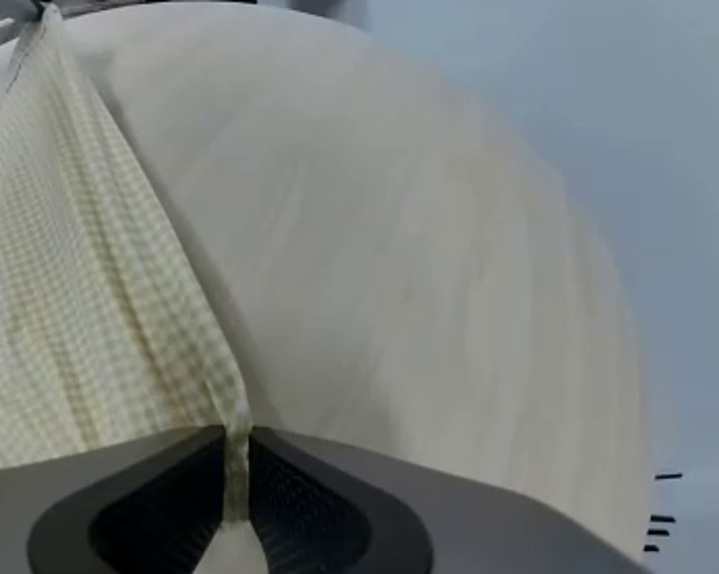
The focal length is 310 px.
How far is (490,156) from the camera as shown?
0.33 m

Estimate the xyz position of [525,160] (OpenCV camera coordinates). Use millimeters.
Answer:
(196, -138, 354)

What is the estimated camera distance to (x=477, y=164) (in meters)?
0.31

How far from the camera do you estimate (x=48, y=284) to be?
0.369 feet

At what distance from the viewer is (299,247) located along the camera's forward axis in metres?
0.19

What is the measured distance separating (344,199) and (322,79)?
0.542 feet

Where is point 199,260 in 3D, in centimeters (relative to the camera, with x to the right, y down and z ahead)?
(-9.0, -1.6, 16.3)

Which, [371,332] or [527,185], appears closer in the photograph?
[371,332]

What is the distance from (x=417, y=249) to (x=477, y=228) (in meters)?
0.07

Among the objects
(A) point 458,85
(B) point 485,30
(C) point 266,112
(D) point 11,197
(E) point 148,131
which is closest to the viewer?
(D) point 11,197

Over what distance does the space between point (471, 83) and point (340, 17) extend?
648 millimetres

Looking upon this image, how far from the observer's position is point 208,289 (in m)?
0.16

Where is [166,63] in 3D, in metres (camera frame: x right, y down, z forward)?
(-0.177, -0.233, 0.234)

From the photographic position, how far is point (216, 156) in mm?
200

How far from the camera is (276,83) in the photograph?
26.4 centimetres

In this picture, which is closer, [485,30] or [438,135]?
[438,135]

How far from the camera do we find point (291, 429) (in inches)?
5.78

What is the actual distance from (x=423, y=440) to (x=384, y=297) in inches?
3.35

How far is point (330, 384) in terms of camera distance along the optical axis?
0.541 feet

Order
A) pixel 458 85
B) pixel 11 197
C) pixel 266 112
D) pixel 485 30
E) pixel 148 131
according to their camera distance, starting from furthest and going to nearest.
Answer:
pixel 485 30, pixel 458 85, pixel 266 112, pixel 148 131, pixel 11 197

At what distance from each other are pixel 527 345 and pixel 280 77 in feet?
1.03

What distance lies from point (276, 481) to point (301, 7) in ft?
5.58

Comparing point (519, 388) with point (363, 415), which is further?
point (519, 388)
